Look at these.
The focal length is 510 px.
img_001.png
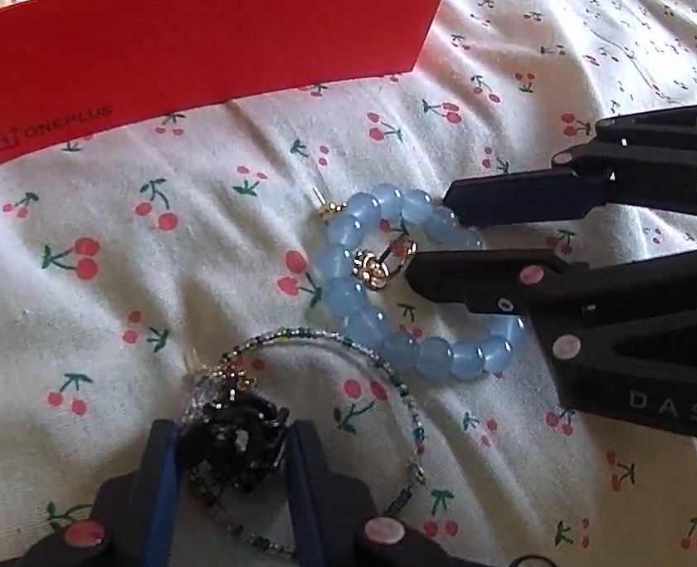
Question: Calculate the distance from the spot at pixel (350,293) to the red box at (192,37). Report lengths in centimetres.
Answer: Roughly 9.3 cm

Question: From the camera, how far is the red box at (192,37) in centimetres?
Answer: Roughly 14.1 cm

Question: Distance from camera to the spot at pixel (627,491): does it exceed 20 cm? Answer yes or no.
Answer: No

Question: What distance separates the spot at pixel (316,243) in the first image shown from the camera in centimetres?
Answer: Roughly 15.4 cm

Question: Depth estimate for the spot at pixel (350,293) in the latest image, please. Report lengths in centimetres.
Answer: Roughly 14.8 cm

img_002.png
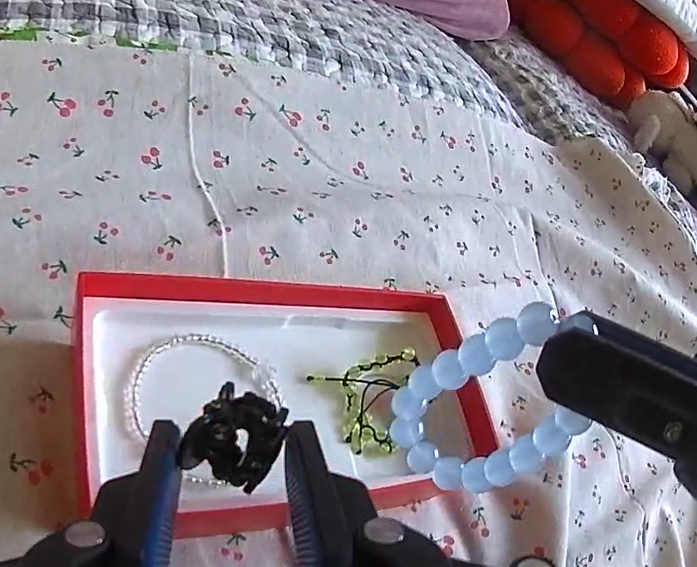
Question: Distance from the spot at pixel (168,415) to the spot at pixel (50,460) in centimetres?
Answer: Roughly 5.3 cm

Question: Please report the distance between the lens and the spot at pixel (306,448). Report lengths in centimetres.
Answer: Roughly 10.6 cm

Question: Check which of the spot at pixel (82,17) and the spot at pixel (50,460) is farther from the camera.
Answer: The spot at pixel (82,17)

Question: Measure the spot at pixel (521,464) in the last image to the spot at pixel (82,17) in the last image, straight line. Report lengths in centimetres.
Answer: Roughly 35.4 cm

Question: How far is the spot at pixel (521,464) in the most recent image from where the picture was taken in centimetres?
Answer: Roughly 13.3 cm

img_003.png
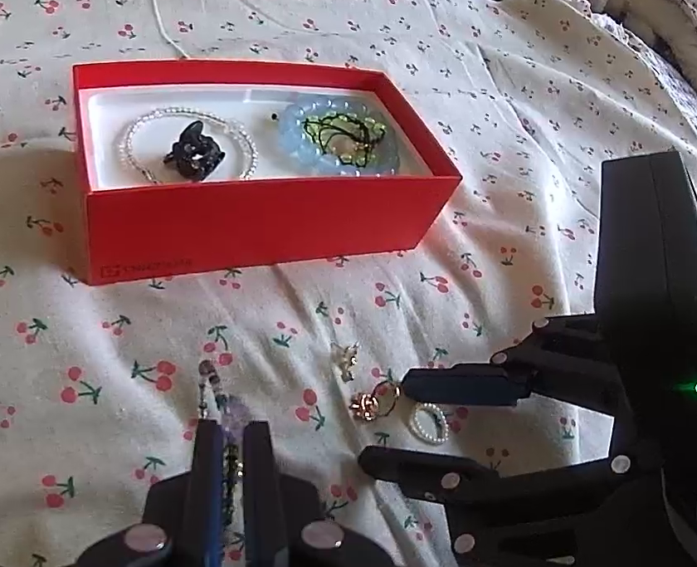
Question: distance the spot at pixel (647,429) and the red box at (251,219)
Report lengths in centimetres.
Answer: Roughly 16.8 cm

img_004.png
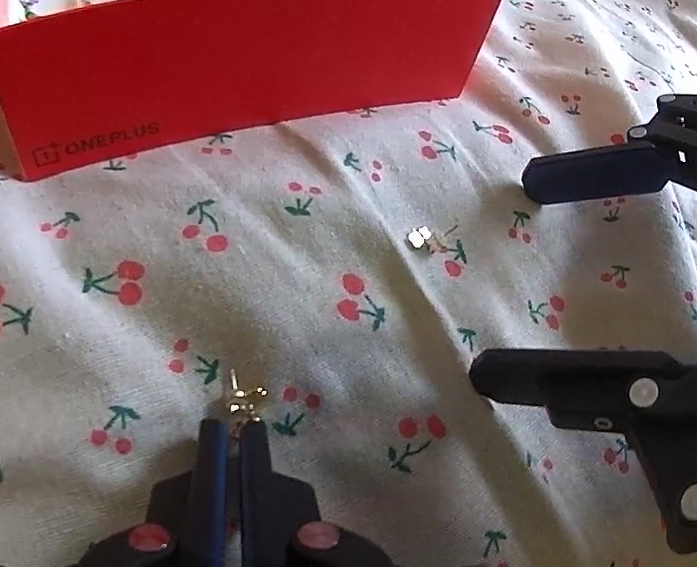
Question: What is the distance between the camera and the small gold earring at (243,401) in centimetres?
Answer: Roughly 12.2 cm

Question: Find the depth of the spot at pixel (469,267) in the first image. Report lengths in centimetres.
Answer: Roughly 14.7 cm

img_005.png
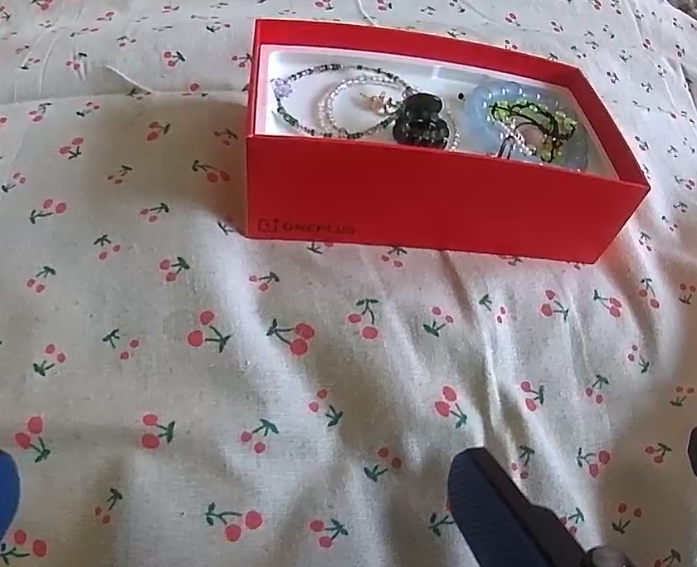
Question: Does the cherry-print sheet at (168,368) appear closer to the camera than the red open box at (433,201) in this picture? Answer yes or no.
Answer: Yes

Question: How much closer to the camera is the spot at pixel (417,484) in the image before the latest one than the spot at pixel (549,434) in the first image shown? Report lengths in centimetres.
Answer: 2.3 cm

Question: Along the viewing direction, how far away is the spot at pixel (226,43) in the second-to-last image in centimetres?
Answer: Roughly 13.4 cm

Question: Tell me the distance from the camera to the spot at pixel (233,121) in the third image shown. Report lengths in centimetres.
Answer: Roughly 24.3 cm

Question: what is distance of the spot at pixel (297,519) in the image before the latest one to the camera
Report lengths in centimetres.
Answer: Roughly 8.5 cm

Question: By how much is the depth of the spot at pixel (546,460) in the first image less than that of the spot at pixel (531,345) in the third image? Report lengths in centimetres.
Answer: 7.6 cm

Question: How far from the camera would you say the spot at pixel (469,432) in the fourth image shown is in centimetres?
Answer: Roughly 13.2 cm

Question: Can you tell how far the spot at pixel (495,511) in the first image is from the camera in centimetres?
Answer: Roughly 12.7 cm

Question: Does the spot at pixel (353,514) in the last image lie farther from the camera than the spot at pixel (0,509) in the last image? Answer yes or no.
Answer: Yes

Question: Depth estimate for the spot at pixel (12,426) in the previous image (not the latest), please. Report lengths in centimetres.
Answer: Roughly 9.6 cm

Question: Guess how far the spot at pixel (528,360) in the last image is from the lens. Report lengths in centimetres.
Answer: Roughly 20.6 cm

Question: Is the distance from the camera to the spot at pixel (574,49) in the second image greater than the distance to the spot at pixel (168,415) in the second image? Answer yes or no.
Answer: Yes

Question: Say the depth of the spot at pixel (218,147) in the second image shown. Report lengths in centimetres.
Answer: Roughly 31.7 cm

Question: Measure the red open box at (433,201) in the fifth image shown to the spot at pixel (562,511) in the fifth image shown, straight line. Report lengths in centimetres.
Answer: Roughly 13.2 cm

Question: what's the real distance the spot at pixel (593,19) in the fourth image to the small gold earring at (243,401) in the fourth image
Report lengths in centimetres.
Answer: Roughly 33.5 cm

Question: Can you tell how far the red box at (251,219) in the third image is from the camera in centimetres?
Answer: Roughly 21.2 cm

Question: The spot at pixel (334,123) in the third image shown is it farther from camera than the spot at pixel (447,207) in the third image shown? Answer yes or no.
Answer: No

